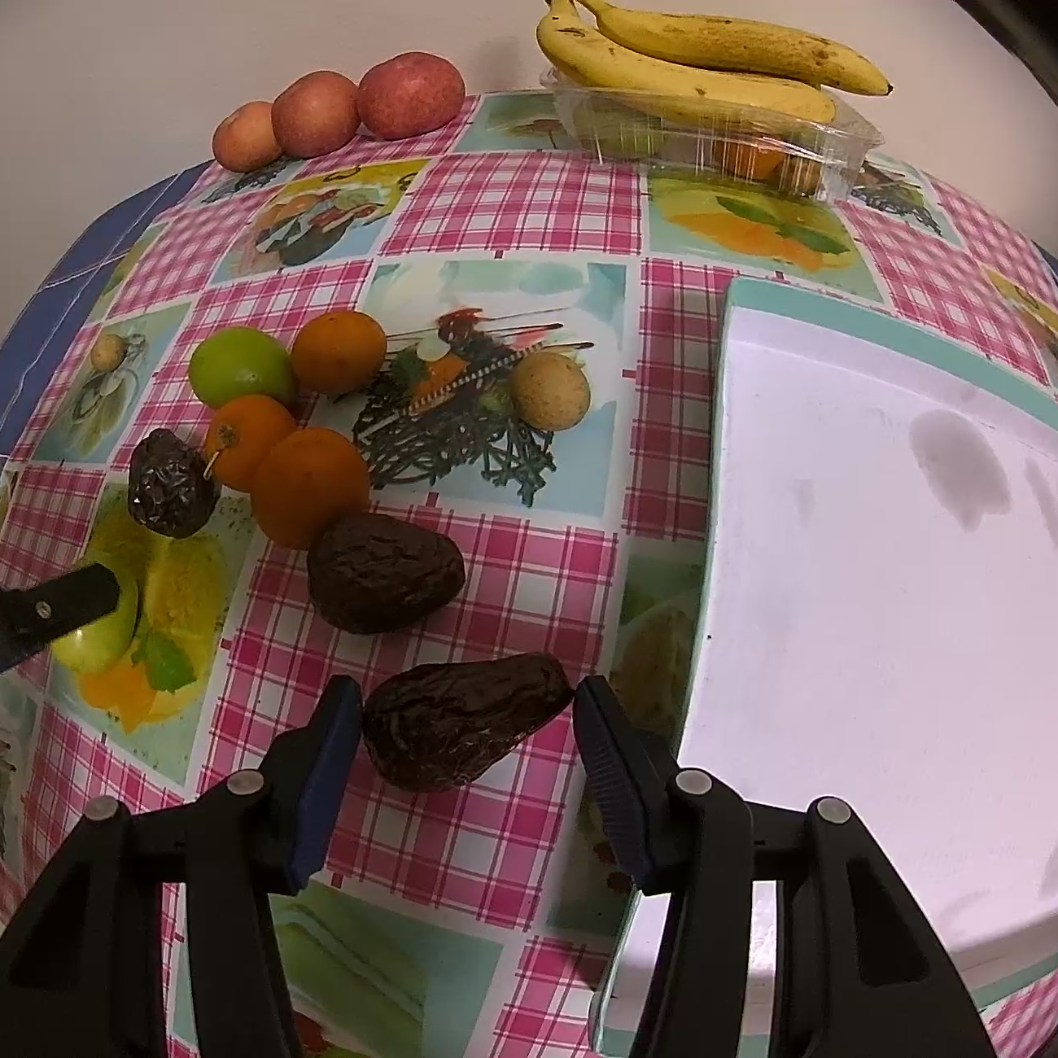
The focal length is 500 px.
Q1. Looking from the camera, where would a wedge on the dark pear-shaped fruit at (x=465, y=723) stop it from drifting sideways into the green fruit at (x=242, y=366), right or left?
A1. Left

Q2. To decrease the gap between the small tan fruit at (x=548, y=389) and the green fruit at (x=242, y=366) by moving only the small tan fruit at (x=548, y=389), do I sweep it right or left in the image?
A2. Left

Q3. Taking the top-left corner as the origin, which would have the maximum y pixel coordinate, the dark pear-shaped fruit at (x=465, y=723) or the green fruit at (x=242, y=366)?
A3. The dark pear-shaped fruit

